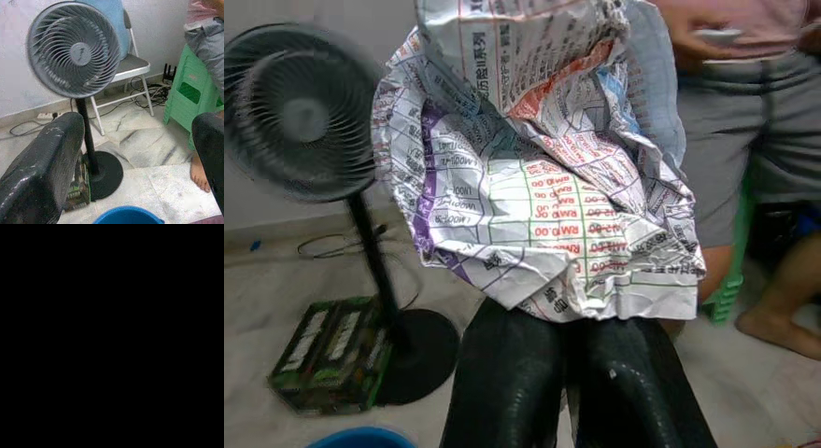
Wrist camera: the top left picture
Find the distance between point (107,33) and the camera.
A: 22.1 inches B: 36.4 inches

A

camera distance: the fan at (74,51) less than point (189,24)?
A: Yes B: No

A

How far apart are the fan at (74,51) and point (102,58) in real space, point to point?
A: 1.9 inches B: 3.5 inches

B

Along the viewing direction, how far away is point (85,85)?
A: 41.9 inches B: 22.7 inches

B

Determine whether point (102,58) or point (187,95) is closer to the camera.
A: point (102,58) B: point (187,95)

A

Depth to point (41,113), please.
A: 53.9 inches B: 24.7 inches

A

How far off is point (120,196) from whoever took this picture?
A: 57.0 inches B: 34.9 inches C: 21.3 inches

B

